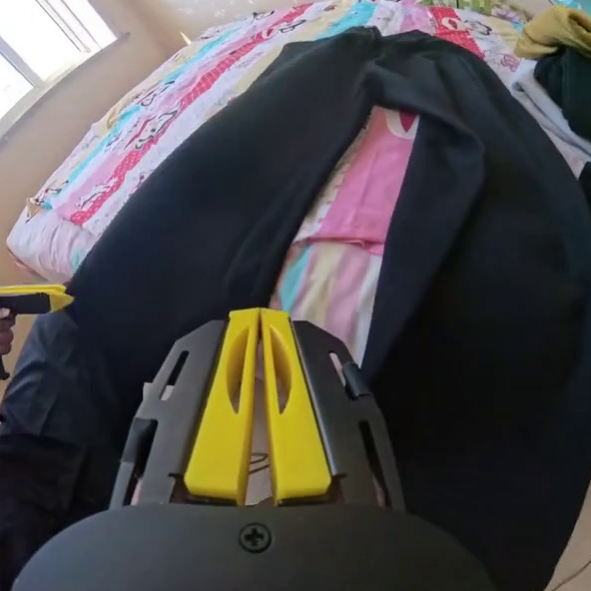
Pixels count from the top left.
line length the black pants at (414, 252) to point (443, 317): 59mm
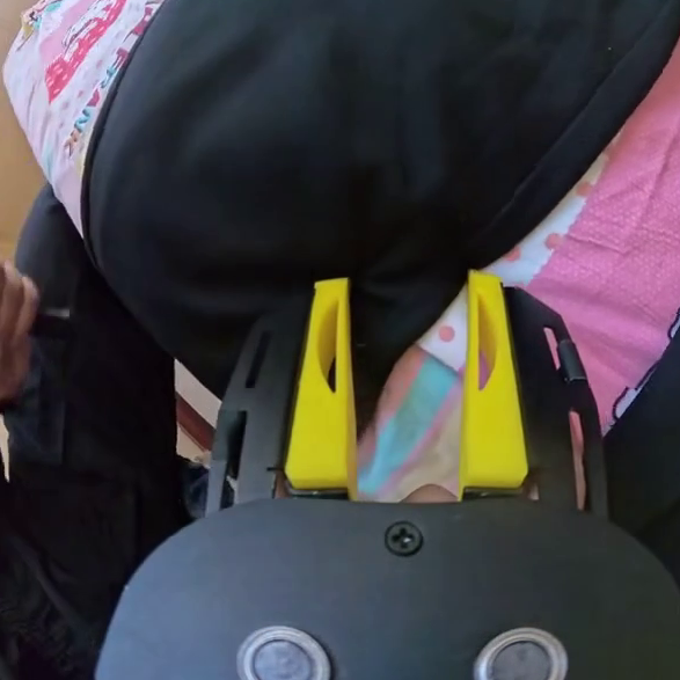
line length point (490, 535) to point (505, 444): 24mm
